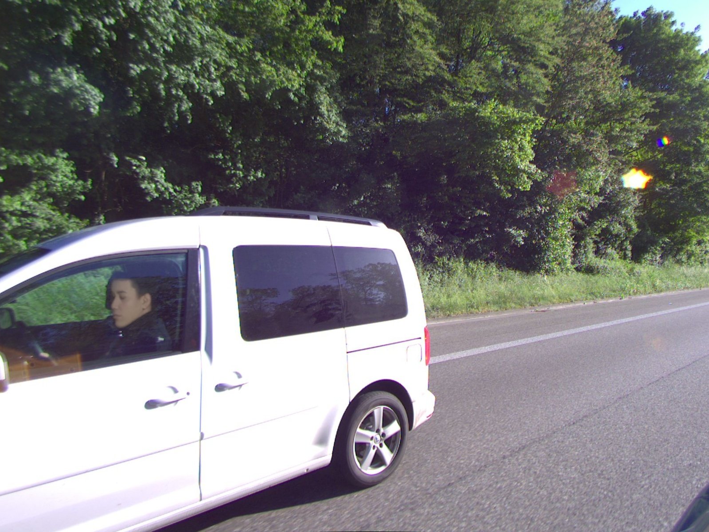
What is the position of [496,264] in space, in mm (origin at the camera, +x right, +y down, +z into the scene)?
(6119, -76, 18654)

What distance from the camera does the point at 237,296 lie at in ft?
9.12

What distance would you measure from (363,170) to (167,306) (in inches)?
465

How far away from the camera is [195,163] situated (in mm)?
12374

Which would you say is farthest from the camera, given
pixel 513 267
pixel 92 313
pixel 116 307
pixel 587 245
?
pixel 587 245

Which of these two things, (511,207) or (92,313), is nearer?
(92,313)

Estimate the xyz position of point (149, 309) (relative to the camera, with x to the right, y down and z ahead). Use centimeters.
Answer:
(-99, 20, 218)

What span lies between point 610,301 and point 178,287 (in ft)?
58.9

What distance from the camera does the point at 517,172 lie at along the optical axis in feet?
53.8

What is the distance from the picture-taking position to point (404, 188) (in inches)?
793

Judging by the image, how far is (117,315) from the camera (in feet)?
6.87

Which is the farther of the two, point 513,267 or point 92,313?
point 513,267

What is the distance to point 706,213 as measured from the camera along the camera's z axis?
37.8 metres

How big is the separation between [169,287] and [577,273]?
73.1 feet

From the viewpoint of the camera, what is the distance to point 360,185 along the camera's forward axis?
14.2 m

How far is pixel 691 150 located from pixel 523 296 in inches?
1095

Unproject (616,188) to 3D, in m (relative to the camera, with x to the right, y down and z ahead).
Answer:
(17.11, -4.89, 28.09)

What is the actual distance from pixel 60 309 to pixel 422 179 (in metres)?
17.7

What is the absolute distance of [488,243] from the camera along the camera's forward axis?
1886 centimetres

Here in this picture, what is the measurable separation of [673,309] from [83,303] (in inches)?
647

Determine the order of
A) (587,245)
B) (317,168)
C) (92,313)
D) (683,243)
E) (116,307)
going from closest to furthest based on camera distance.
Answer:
(116,307)
(92,313)
(317,168)
(587,245)
(683,243)

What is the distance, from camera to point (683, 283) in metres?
25.2

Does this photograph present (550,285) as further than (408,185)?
No
